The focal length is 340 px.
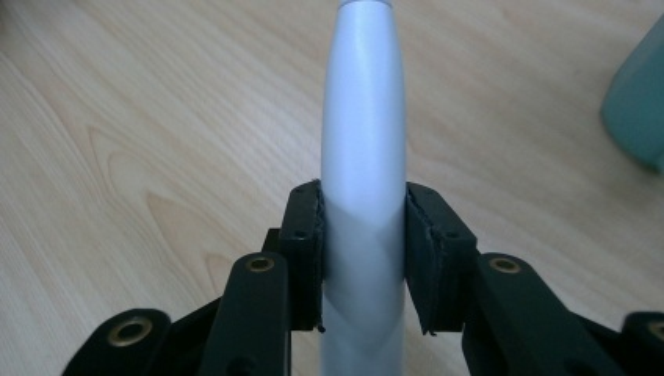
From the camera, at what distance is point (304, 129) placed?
0.20 meters

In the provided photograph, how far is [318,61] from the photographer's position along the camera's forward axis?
0.716 feet

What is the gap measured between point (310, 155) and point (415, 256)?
12.2cm

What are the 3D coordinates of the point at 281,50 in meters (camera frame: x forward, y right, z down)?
(0.225, -0.033, -0.091)

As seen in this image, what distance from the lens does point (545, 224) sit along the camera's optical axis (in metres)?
0.17

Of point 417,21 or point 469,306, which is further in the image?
point 417,21

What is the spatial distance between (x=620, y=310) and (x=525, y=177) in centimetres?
7.1

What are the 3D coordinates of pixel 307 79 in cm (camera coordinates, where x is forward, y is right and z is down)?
(21.5, -1.5, -6.8)

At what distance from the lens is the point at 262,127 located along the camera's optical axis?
207 millimetres

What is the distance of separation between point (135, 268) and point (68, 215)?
0.199ft

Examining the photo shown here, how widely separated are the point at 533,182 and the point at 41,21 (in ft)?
1.22

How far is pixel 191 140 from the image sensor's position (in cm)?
21.1

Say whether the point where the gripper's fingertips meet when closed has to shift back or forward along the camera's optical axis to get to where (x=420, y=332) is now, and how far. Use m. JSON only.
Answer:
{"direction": "forward", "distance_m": 0.046}

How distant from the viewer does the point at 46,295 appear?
0.19m

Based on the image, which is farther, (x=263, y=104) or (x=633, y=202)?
(x=263, y=104)

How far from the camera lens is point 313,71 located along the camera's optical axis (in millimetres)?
216

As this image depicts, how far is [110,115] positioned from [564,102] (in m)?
0.28

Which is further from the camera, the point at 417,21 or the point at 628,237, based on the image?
the point at 417,21

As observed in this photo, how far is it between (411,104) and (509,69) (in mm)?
61

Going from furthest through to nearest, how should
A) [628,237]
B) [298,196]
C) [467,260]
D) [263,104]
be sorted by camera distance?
[263,104] > [628,237] > [298,196] > [467,260]

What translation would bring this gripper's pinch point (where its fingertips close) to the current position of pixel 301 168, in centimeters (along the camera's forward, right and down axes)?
(8.2, -2.6, -1.7)

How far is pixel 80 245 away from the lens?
0.646 ft

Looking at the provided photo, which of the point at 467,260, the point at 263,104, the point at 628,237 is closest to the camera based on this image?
the point at 467,260

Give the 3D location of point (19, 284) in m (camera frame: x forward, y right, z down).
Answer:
(0.194, -0.179, 0.055)

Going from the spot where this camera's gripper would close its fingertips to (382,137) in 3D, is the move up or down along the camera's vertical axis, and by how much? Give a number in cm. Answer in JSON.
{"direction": "up", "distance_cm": 2.0}

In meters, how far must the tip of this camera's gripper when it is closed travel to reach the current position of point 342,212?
0.03

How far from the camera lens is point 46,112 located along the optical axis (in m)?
0.23
